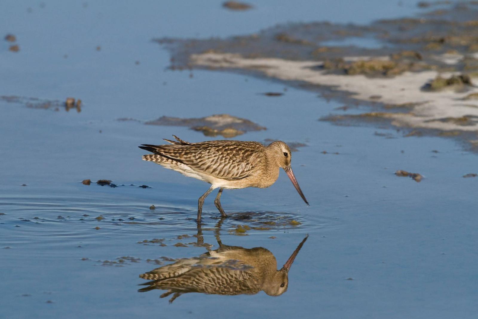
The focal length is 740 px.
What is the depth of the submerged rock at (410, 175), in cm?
971.1
